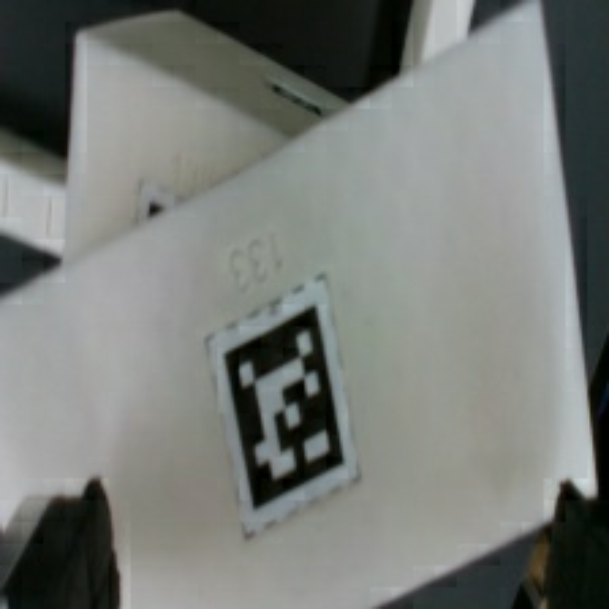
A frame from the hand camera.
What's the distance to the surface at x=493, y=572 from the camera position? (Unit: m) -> 0.328 m
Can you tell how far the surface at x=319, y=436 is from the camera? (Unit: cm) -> 9.0 cm
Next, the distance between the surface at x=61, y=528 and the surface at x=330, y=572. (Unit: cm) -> 5.2 cm
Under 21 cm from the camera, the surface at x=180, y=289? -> yep
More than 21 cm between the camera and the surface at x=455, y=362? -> nope
